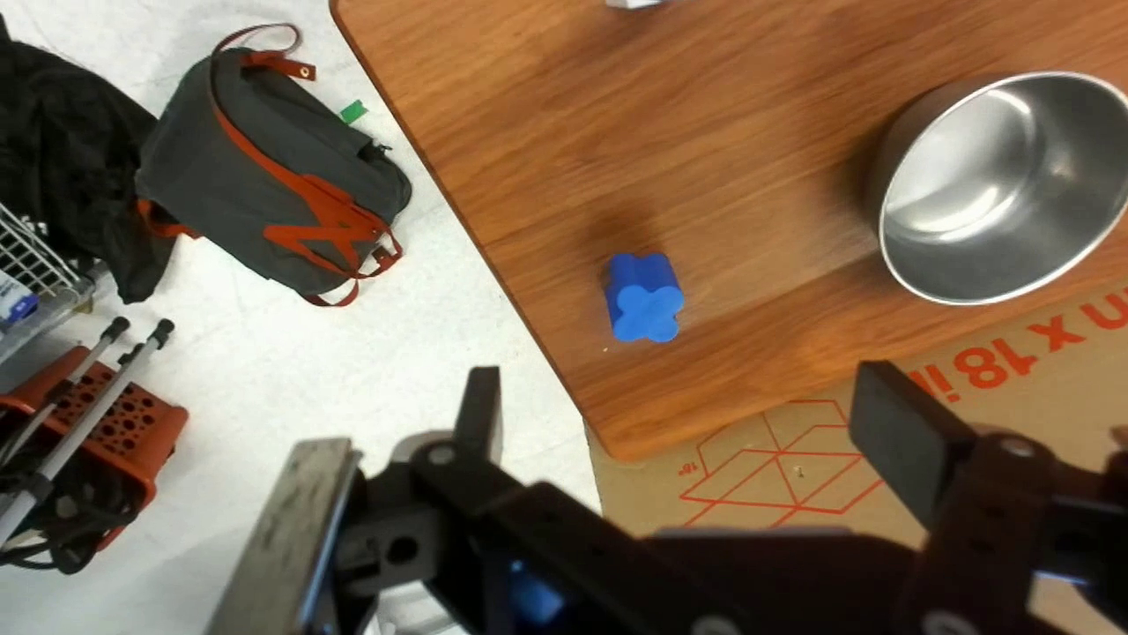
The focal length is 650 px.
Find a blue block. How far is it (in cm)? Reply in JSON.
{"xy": [646, 300], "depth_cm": 34.5}
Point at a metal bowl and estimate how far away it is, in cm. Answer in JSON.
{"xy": [1005, 189], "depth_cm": 35.4}
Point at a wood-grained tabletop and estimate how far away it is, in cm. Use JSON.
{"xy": [775, 131], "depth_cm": 34.2}
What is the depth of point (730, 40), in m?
0.318
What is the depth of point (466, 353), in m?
1.271
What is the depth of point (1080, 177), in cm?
32.1
